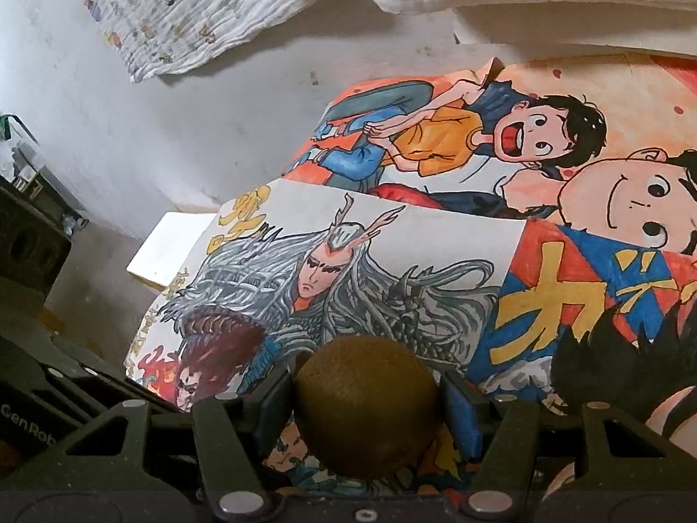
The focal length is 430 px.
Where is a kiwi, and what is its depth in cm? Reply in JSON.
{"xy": [366, 412], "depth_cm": 13.0}
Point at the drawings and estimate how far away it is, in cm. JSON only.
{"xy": [589, 284], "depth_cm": 17.6}
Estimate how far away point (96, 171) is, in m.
1.456
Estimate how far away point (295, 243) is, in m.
0.287
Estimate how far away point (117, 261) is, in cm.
244.0
